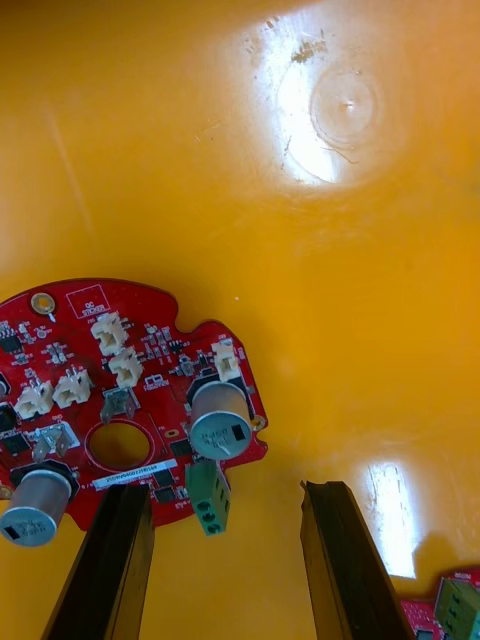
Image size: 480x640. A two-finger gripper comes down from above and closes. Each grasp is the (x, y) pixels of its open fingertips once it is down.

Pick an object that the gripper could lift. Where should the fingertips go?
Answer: [[160, 502], [258, 470]]

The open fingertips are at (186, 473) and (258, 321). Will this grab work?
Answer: No

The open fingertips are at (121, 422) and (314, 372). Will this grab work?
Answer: Yes

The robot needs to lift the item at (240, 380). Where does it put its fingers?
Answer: [[147, 413], [285, 376]]

